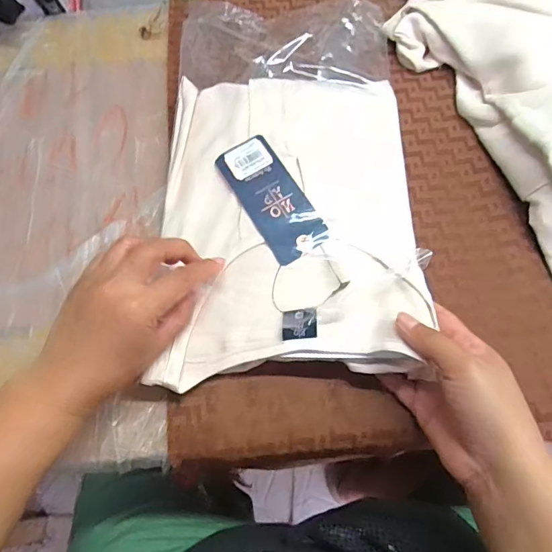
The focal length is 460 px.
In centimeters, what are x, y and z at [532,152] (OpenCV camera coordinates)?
(22.1, -10.7, 39.3)

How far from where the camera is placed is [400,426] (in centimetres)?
33.5

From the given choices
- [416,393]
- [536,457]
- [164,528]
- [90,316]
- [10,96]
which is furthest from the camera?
[10,96]

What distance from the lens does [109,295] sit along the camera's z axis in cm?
29.1

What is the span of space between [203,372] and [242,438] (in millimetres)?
56

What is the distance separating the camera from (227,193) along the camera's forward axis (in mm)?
385

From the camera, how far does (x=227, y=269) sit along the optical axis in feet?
1.189

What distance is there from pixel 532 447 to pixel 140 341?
23.9 cm

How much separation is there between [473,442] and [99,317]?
0.783 feet

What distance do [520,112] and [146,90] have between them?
0.365 meters

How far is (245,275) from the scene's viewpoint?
359 mm

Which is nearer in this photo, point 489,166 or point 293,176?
point 293,176

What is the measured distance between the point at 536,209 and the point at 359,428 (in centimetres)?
23.9

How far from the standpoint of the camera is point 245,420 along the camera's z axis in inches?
13.29

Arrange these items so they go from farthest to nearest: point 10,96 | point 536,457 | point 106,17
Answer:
point 106,17
point 10,96
point 536,457

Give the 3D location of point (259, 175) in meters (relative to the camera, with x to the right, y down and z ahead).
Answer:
(-0.014, -0.084, 0.383)

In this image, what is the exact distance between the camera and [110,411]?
34.0 cm

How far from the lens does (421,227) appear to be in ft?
1.345

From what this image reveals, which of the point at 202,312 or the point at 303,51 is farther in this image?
the point at 303,51

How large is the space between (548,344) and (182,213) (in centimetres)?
31.4

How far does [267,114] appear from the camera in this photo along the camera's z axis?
0.405 metres

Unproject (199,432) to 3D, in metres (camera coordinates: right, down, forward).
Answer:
(-0.056, 0.115, 0.334)

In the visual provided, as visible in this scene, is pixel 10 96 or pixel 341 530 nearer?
pixel 341 530
